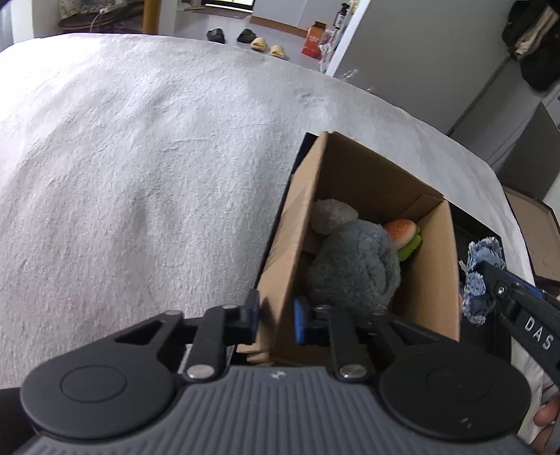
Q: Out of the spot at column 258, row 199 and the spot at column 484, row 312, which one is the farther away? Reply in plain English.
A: Looks like the spot at column 258, row 199.
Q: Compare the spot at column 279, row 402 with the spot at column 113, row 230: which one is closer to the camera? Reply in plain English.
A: The spot at column 279, row 402.
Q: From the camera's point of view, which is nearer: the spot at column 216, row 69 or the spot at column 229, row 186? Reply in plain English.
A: The spot at column 229, row 186, I think.
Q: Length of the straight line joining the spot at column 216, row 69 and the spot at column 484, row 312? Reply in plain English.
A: I get 21 inches.
